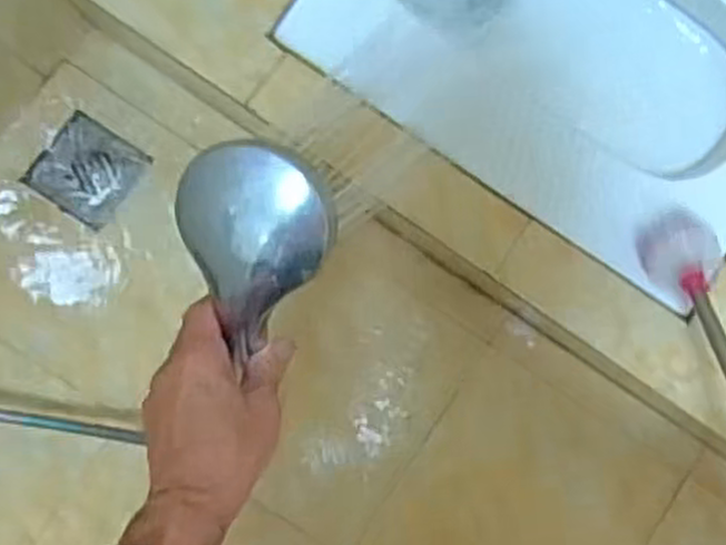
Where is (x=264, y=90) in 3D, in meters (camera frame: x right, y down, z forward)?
(-0.093, -0.184, 0.888)

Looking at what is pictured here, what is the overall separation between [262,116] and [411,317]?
0.285 metres

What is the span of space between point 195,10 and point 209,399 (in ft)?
1.752

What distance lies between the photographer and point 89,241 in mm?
1054

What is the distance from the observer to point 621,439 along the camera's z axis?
987 mm

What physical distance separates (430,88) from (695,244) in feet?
1.052

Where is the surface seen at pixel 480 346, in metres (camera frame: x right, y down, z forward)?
(0.143, 0.088, 0.989)

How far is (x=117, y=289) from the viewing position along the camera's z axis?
1056 millimetres

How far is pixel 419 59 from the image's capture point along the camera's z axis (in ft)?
2.891

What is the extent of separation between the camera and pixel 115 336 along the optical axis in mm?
1051

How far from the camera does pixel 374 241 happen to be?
3.258ft

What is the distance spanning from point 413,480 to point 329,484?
0.099 m

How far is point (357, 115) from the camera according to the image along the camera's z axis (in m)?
0.854

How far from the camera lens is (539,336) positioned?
99.3cm

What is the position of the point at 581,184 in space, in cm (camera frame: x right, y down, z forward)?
(23.3, -9.4, 86.0)

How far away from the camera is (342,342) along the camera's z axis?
100.8 cm
